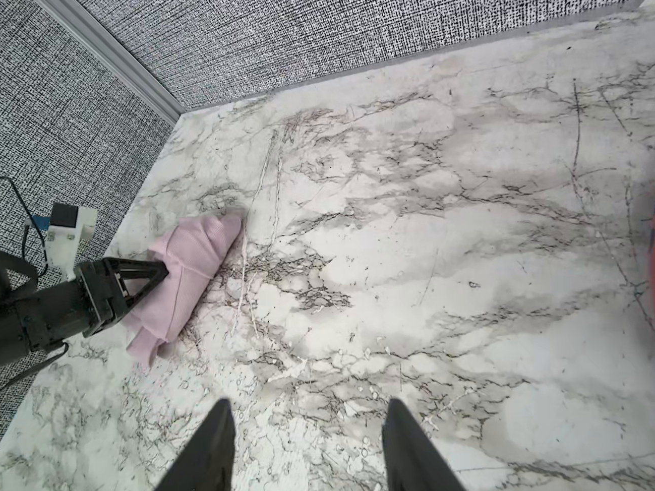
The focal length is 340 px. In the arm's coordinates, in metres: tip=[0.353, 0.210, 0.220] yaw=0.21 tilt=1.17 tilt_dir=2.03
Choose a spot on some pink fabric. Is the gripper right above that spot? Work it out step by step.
Pink fabric: pixel (191, 248)
Going straight down, the gripper lands at: (455, 461)
Gap right in the picture ≈ -0.266 m
Gap up in the picture ≈ 0.225 m
Picture right, in the arm's axes = (cos(yaw), sin(yaw)) = (cos(0.21), sin(0.21)) = (0.978, 0.208)
Picture up, in the arm's axes = (-sin(yaw), cos(yaw)) = (-0.208, 0.978)
Move = gap right × picture right + gap up × picture up = -0.266 × (0.978, 0.208) + 0.225 × (-0.208, 0.978) = (-0.307, 0.165) m
New position = tip + move = (0.353, 0.210) + (-0.307, 0.165) = (0.046, 0.375) m
Length of the move = √((-0.307)² + 0.165²) = 0.349 m
Lined up (within 0.02 m)? 0.349 ≥ 0.02, so no
